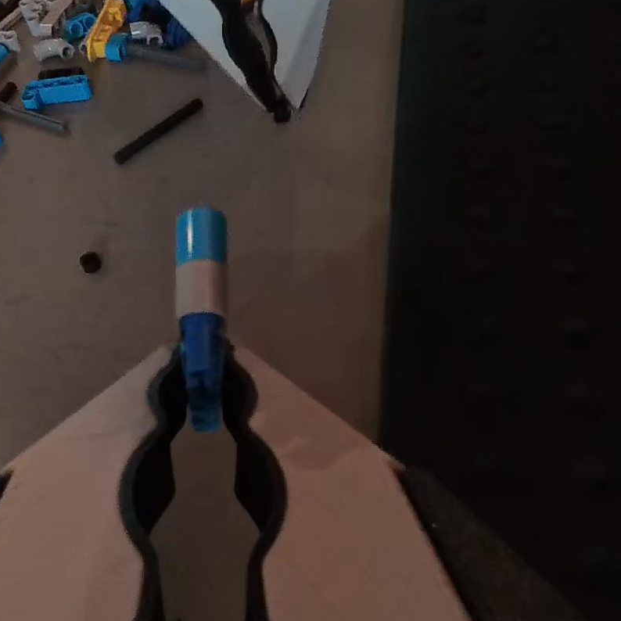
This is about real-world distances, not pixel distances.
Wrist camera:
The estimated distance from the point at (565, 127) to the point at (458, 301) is 0.080 m.
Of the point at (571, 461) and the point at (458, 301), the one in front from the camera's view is the point at (571, 461).
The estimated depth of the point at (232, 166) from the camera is 0.269 m.
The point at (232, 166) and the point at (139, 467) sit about 0.196 m from each other.
